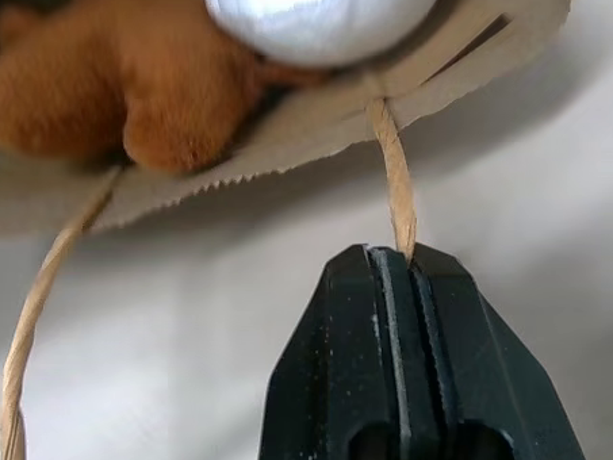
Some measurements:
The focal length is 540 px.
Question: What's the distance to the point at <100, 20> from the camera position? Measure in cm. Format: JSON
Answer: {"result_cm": 14.5}

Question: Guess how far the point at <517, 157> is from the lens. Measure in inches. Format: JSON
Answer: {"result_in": 6.2}

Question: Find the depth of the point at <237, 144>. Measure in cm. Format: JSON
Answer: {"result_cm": 15.5}

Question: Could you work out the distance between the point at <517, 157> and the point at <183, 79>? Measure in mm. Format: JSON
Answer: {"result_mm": 99}

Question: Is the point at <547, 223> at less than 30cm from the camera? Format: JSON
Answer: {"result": true}

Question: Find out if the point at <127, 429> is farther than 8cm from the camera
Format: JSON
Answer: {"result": true}

